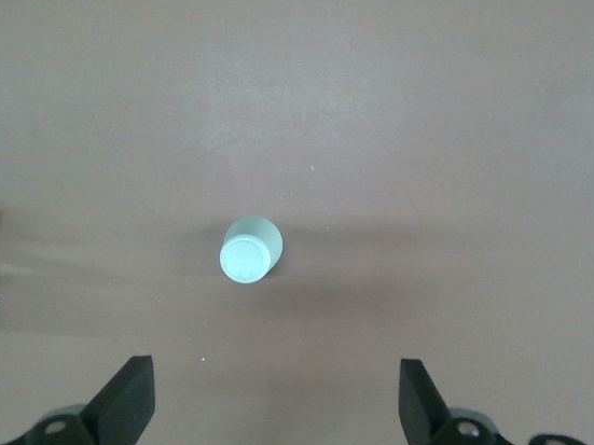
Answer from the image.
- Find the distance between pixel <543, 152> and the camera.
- Roughly 52.1 centimeters.
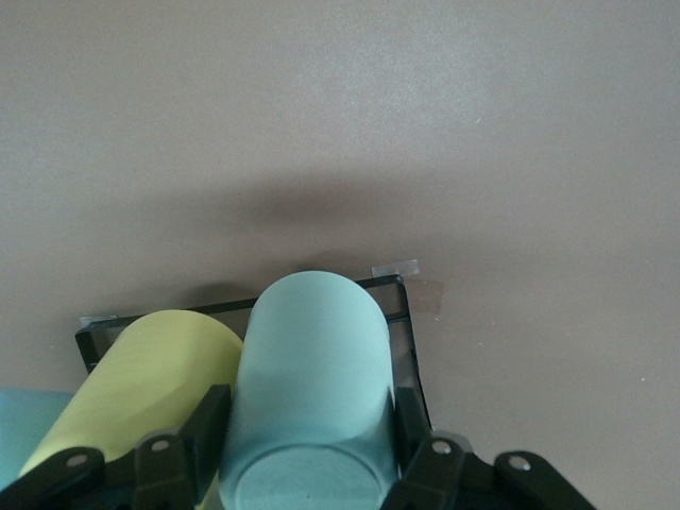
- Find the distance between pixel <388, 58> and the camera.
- Roughly 23.8 centimeters.
